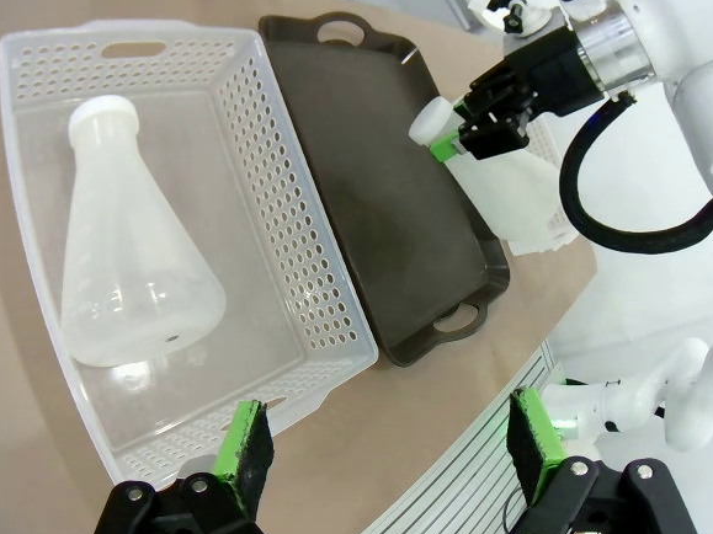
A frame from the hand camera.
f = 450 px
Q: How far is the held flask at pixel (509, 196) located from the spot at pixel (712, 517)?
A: approx. 1976 millimeters
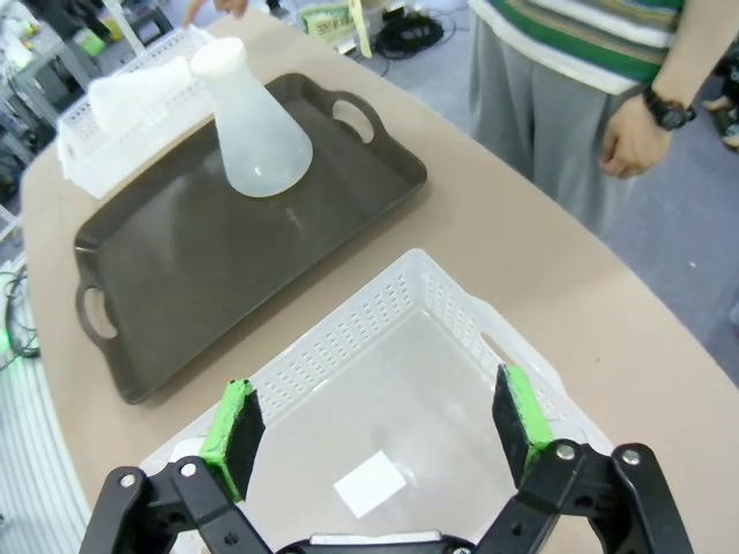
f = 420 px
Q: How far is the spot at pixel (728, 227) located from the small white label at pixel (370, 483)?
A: approx. 1738 millimeters
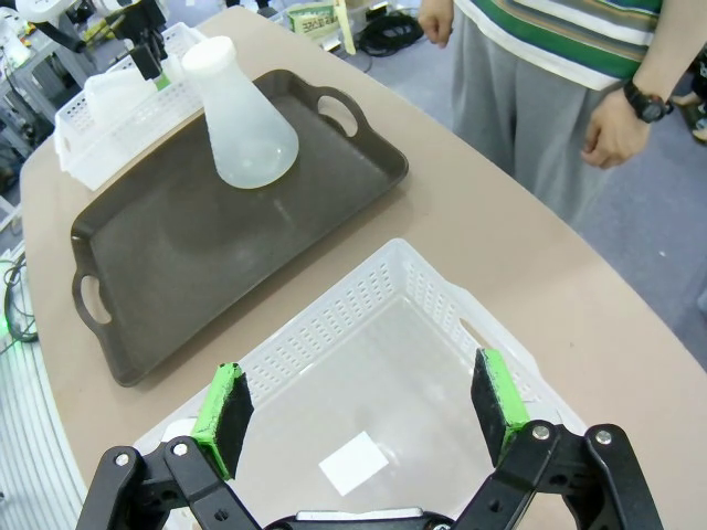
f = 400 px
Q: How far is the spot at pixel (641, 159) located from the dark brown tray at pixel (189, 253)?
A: approx. 1773 millimeters
